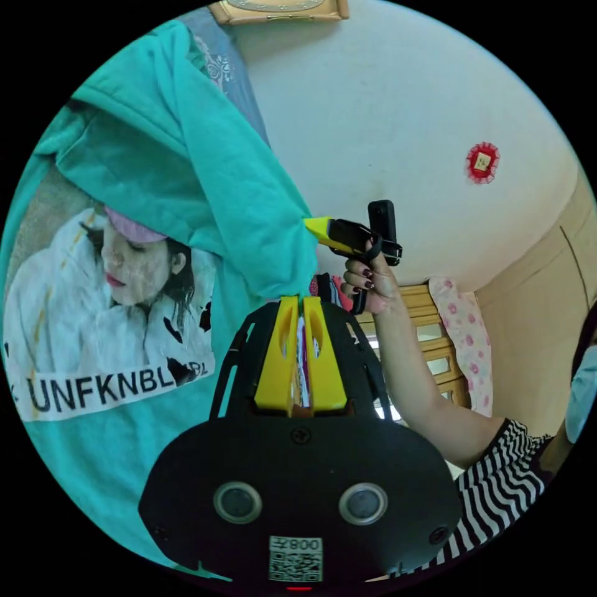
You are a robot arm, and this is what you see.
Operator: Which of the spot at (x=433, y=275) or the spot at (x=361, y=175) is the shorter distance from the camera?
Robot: The spot at (x=361, y=175).
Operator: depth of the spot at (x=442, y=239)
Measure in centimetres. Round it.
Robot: Roughly 119 cm.
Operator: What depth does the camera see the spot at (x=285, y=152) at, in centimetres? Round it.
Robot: Roughly 61 cm.
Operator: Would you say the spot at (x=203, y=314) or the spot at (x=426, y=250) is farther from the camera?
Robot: The spot at (x=426, y=250).
